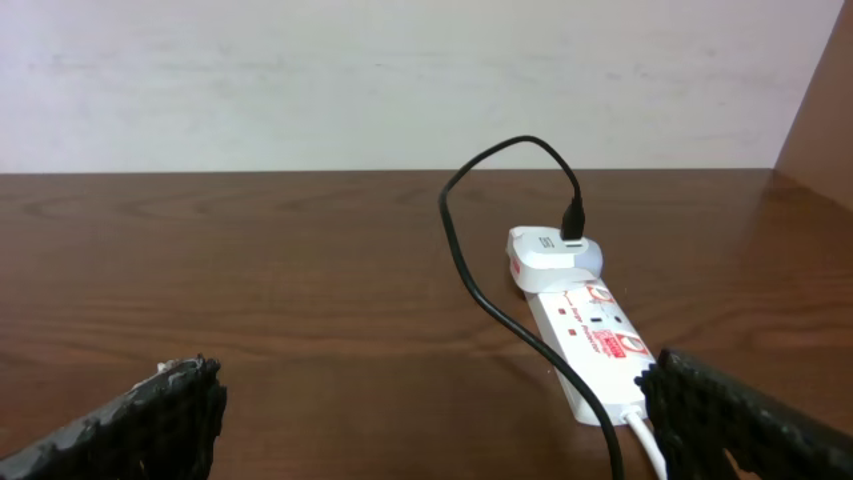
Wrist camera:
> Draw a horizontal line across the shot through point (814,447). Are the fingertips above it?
Yes.
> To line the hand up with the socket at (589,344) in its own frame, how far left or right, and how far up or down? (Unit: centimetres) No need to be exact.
Aligning the claw with the socket at (589,344) in the tool frame takes 11 cm to the right and 12 cm down.
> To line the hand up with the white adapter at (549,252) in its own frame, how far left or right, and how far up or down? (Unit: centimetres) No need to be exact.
Shift 10 cm to the right and 8 cm down.
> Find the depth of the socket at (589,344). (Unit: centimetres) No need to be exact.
Estimated at 29 cm.
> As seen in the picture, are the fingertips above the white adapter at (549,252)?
No.
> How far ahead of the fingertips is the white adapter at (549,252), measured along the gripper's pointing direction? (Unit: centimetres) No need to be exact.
Approx. 23 cm.
